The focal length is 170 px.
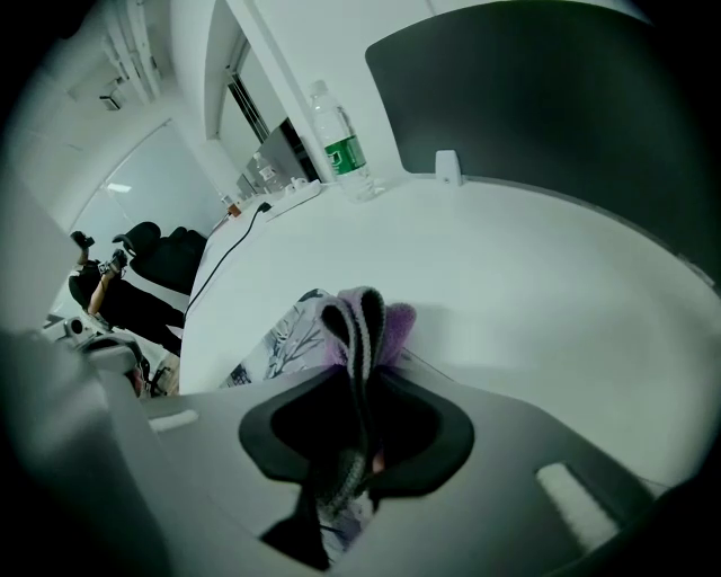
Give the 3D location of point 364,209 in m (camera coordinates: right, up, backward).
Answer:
(0.007, 0.131, -0.292)

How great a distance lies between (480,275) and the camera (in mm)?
133

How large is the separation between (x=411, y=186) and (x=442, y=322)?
27.2 centimetres

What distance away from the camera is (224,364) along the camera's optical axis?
0.17 m

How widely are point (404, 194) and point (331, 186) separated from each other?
30.1 cm

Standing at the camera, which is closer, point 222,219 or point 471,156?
point 471,156

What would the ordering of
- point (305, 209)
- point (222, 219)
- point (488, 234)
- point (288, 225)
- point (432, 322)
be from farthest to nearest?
point (222, 219), point (305, 209), point (288, 225), point (488, 234), point (432, 322)

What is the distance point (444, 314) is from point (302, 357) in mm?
129

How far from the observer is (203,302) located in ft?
1.06

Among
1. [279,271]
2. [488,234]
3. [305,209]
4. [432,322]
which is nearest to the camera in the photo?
[432,322]

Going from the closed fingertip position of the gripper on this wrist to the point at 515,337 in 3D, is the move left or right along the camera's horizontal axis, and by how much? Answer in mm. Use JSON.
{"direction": "right", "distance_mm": 115}

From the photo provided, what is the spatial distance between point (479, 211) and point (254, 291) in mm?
351

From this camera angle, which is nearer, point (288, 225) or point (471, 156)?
point (471, 156)

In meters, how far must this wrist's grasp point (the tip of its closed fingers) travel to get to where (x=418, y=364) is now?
0.05

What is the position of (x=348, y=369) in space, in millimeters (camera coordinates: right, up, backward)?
(-7, -52, -94)

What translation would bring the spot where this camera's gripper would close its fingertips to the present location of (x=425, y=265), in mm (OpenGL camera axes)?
(71, 69, -56)

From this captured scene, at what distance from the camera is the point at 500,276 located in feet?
0.41

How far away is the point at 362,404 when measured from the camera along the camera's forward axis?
9.6cm

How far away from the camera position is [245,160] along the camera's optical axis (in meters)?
1.42

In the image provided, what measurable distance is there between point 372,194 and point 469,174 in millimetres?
175

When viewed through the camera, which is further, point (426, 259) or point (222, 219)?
point (222, 219)

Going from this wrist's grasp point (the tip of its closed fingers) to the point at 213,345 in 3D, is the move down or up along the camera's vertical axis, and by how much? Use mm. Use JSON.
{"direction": "down", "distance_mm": 46}

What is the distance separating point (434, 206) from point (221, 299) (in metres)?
0.42

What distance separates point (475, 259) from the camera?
0.14 m

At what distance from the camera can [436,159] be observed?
9.11 inches

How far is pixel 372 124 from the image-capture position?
0.35m

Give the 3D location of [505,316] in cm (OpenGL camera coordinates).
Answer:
(10.8, -2.6, -10.4)
